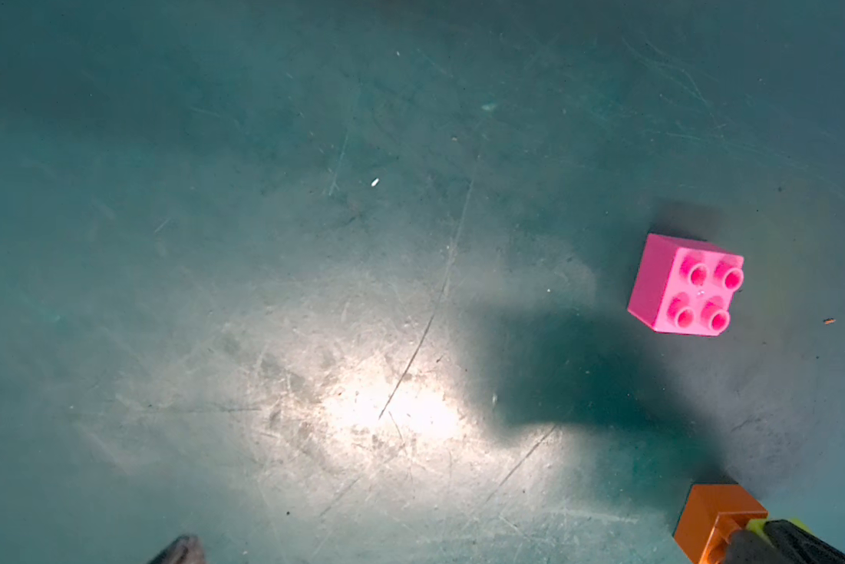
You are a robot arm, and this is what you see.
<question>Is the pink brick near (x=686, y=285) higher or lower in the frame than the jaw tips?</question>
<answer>higher</answer>
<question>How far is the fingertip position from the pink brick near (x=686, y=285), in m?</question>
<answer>0.133 m</answer>
